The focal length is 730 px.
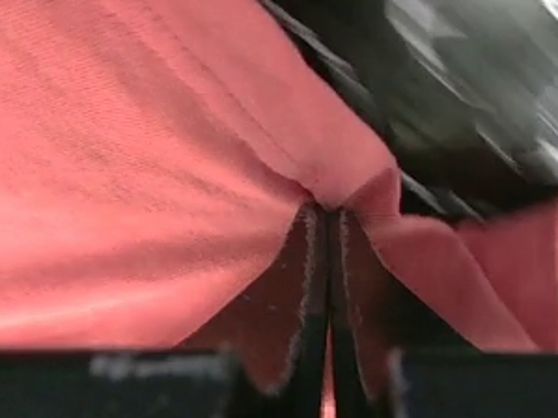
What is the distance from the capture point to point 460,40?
12.3cm

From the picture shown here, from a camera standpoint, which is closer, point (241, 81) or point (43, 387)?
point (43, 387)

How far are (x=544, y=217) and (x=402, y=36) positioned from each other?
0.185 ft

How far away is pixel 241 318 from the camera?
0.093 metres

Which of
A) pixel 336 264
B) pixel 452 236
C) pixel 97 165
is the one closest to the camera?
pixel 336 264

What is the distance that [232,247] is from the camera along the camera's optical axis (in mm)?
145

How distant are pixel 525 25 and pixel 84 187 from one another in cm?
8.4

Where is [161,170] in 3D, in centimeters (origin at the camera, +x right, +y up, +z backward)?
(-2.1, 0.7, -13.5)

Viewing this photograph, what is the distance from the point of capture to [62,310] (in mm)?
156

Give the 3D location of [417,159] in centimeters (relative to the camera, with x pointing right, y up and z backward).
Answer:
(2.7, 1.0, -14.3)

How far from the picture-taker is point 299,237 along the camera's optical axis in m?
0.127

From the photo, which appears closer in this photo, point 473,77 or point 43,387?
point 43,387

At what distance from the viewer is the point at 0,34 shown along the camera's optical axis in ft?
0.385

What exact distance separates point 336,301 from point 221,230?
0.159 feet

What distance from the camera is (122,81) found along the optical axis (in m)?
0.123

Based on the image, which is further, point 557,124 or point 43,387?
point 557,124

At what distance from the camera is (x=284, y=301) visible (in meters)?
0.098

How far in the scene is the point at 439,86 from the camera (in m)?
0.130

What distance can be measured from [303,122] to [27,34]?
0.048 metres

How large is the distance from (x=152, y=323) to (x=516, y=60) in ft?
0.296

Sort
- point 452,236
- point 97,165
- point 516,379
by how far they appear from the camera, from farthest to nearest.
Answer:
1. point 452,236
2. point 97,165
3. point 516,379

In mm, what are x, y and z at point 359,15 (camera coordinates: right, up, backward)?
(13, 32, -119)

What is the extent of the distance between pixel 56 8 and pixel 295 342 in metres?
0.066
